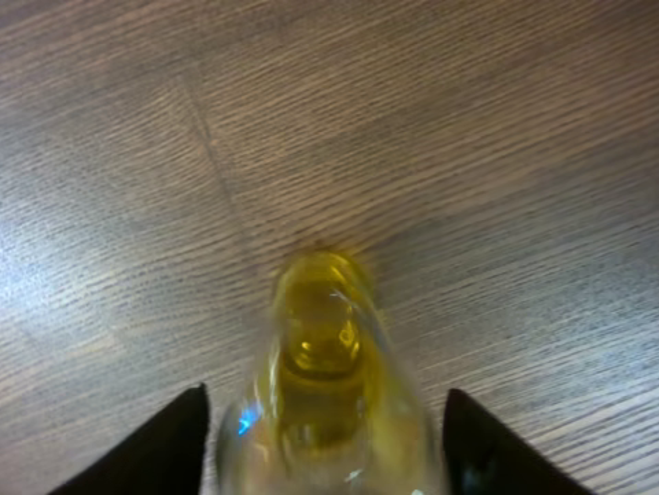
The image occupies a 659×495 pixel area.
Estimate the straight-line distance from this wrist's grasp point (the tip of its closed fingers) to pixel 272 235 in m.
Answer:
0.12

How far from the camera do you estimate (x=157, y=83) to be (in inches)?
7.47

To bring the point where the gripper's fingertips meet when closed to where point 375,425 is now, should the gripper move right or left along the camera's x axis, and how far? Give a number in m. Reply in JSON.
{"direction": "right", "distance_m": 0.022}

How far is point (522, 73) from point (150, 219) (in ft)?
0.58

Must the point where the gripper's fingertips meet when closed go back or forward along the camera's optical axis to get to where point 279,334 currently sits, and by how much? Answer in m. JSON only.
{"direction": "forward", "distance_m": 0.110}

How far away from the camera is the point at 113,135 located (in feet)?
0.63

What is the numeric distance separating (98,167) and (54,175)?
20 mm

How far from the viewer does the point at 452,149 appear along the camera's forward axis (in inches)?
7.75

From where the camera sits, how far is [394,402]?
209mm

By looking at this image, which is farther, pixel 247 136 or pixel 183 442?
pixel 247 136

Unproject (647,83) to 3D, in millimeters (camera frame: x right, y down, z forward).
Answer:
(139, -72, 194)

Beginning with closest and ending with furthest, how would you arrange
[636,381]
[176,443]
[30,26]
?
1. [176,443]
2. [30,26]
3. [636,381]

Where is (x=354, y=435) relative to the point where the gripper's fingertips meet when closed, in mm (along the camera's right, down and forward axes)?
(12, 47, 100)

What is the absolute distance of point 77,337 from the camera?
206mm

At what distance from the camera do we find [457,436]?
84 millimetres

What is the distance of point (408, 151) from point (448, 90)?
0.03 meters

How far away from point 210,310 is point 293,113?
9.6 cm

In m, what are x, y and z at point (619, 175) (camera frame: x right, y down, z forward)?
(0.131, -0.033, 0.200)

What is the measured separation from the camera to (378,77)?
0.19 m

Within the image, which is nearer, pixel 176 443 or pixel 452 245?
pixel 176 443

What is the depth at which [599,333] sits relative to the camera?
21.1 cm

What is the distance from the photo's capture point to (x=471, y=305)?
208 millimetres

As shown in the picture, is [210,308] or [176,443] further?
[210,308]

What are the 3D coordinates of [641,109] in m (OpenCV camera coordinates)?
(0.138, -0.061, 0.196)

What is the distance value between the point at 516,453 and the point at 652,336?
0.19m

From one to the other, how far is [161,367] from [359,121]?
146mm

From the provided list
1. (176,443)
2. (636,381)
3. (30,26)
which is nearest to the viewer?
(176,443)
